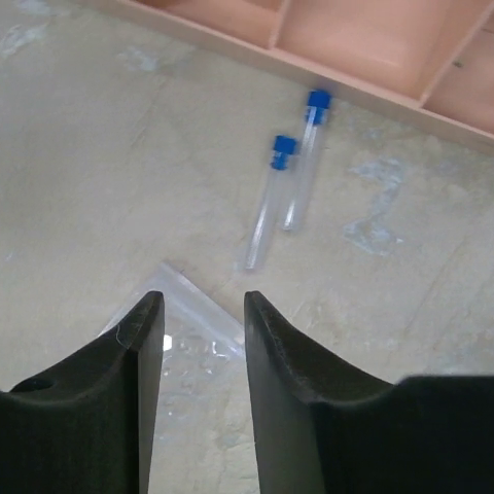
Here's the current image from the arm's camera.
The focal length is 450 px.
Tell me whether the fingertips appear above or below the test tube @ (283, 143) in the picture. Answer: below
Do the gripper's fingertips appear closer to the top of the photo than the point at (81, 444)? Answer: yes
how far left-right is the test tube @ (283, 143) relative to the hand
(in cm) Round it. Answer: right: 4 centimetres
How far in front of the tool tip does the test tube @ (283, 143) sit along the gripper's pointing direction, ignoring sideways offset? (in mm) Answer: 130 millimetres
